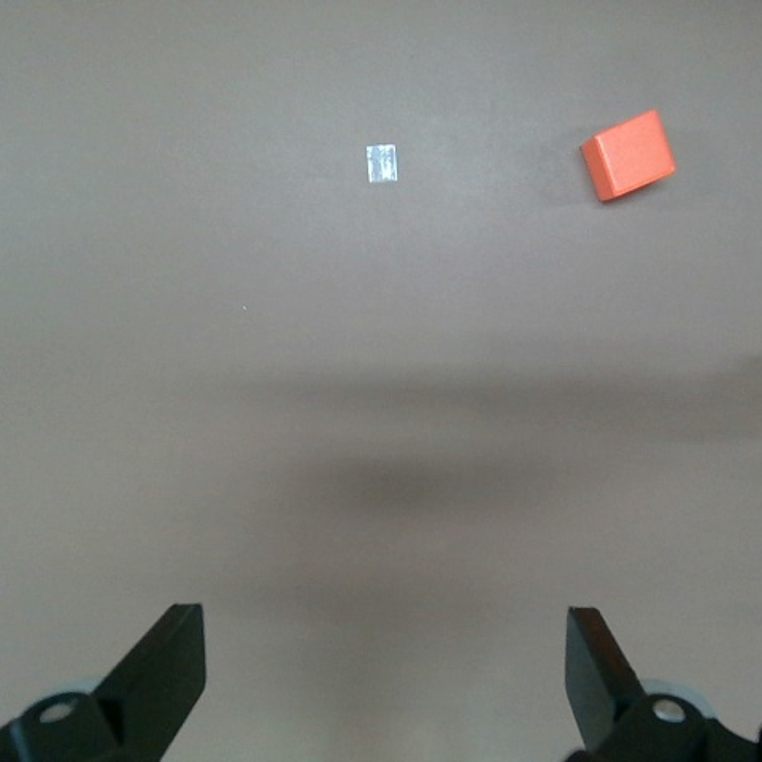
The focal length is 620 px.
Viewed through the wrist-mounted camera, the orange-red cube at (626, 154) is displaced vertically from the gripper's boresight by 8.3 inches up.
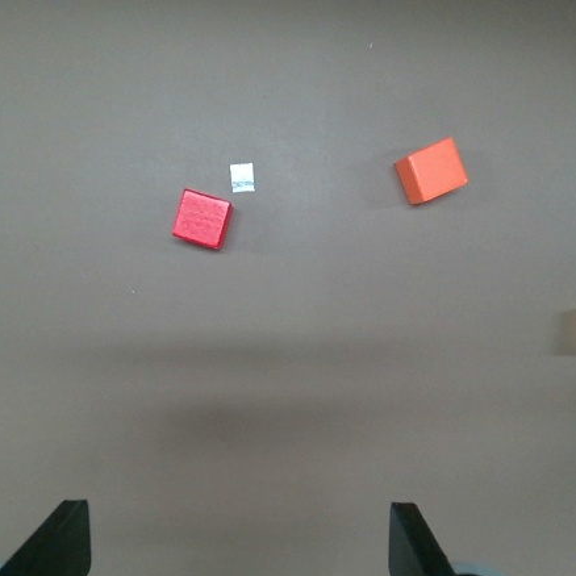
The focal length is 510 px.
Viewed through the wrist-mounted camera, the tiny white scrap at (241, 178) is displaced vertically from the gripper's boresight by 7.2 inches up.
